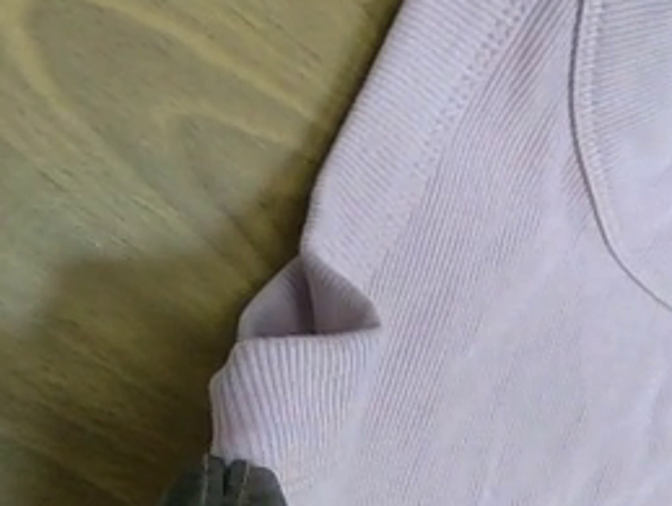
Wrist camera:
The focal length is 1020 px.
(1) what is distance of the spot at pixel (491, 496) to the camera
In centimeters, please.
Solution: About 24.3 centimeters.
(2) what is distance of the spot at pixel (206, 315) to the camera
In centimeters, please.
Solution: About 19.8 centimeters.
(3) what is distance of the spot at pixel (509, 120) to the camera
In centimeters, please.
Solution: About 22.8 centimeters.
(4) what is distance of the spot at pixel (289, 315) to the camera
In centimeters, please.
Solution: About 20.5 centimeters.
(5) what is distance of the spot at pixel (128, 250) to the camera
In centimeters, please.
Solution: About 18.7 centimeters.
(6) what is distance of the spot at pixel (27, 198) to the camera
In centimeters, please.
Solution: About 17.6 centimeters.
